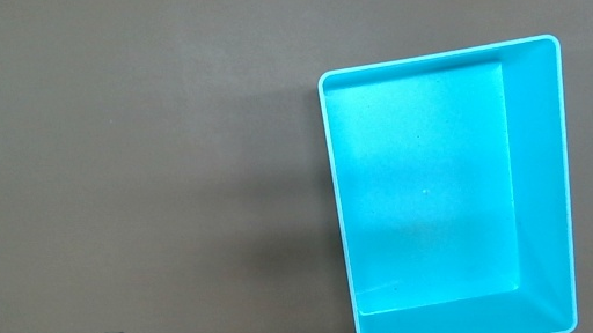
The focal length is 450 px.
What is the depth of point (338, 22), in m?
0.528
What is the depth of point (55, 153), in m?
0.547
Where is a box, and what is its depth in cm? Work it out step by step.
Position in the image: (539, 172)
Endpoints: (339, 219), (569, 183)
Span in pixels = sqrt((569 - 339)^2 + (219 - 183)^2) = 233 px
Physical span: about 25.3 cm
Depth = focal length * physical span / span in pixels = 450 * 25.3 / 233 = 48.9 cm
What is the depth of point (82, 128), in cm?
54.3
